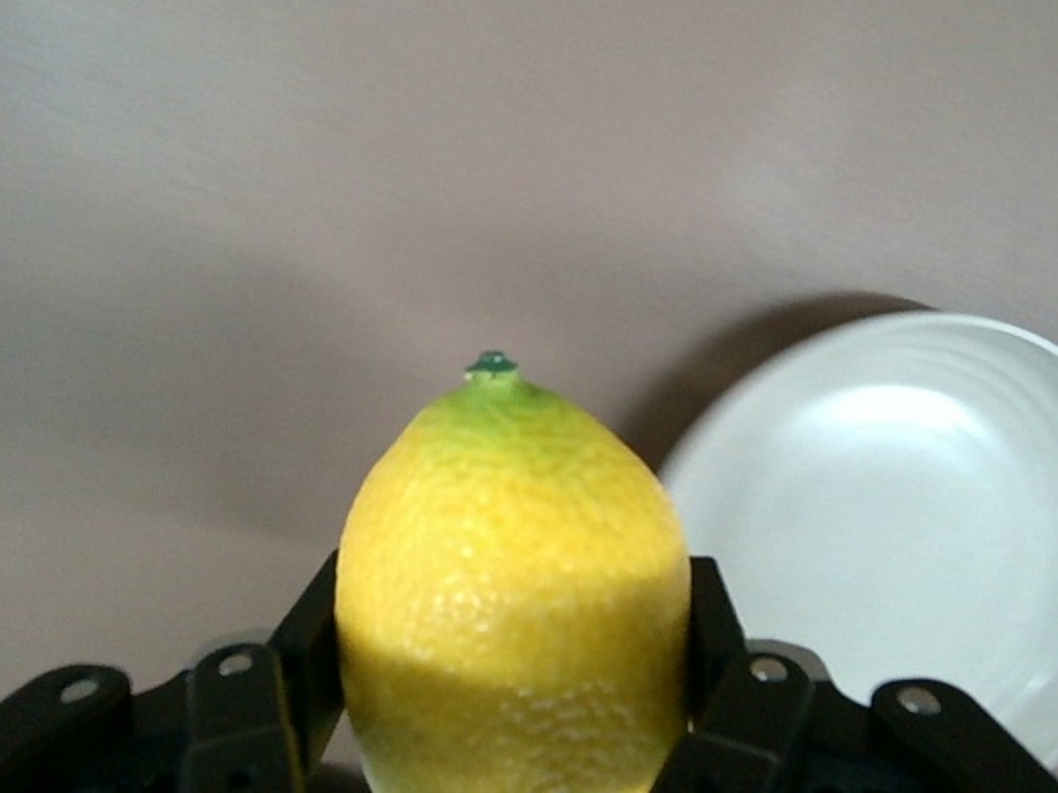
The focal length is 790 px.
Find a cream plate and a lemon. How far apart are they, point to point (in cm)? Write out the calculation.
Cream plate: pixel (919, 494), depth ≈ 27.5 cm
Lemon: pixel (514, 551), depth ≈ 11.6 cm
Difference across the image ≈ 13.4 cm
Depth difference = 27.5 - 11.6 = 15.9 cm
Straight-line distance = sqrt(difference across the image^2 + depth difference^2) = sqrt(13.4^2 + 15.9^2) = 20.8 cm
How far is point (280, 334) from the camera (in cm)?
24.2
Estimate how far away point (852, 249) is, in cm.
26.8
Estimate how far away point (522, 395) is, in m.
0.138
